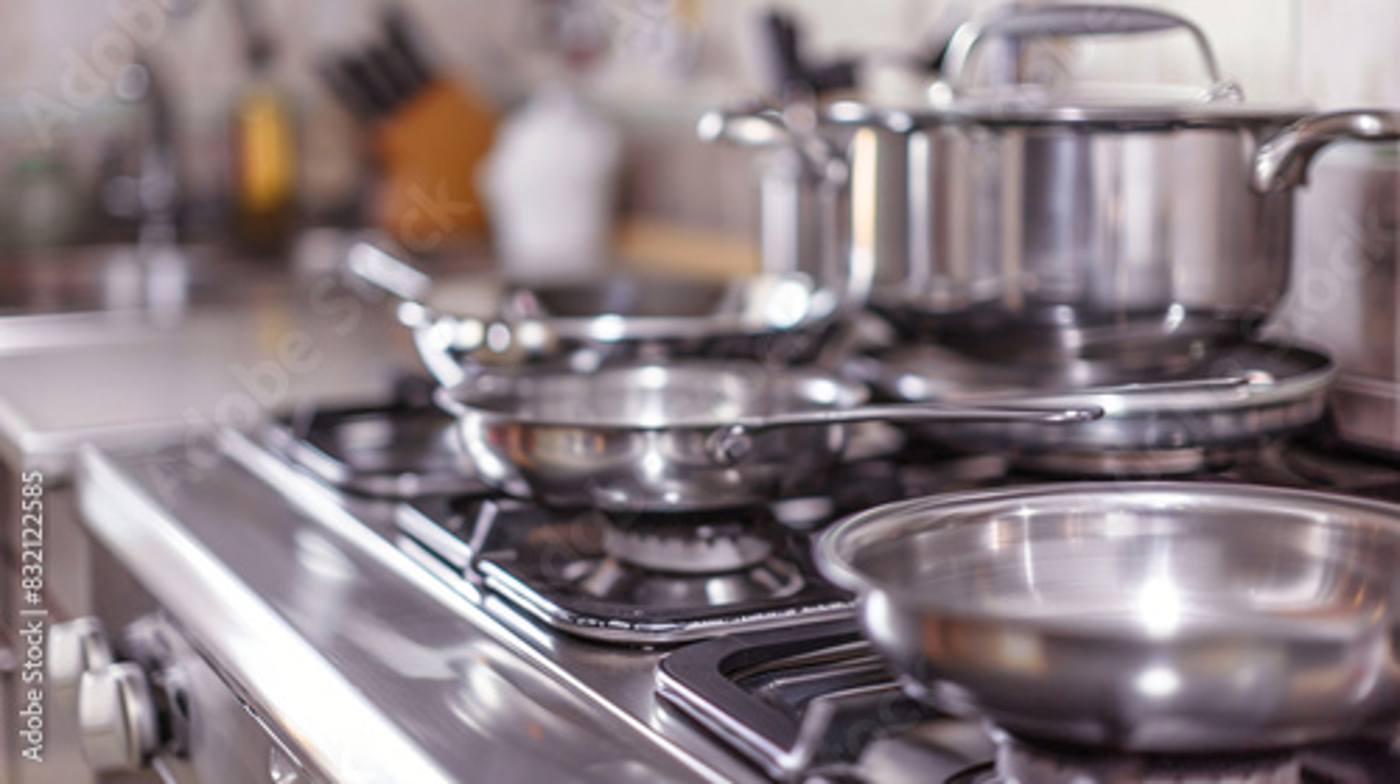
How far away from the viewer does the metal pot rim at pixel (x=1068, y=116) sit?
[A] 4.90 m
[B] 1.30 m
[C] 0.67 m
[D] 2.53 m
B

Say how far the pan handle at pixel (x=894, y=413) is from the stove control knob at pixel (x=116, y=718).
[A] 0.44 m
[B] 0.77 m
A

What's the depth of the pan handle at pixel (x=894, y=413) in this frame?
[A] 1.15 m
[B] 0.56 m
A

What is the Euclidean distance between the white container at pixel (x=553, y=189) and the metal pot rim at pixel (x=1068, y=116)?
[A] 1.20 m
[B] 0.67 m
A

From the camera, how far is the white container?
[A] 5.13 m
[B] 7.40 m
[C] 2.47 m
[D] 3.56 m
C

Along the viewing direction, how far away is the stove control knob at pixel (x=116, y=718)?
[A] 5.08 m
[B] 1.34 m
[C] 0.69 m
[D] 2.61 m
B

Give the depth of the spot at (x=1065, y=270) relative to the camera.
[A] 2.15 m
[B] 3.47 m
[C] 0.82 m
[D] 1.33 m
D

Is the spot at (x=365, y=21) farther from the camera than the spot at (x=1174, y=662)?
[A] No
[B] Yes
B

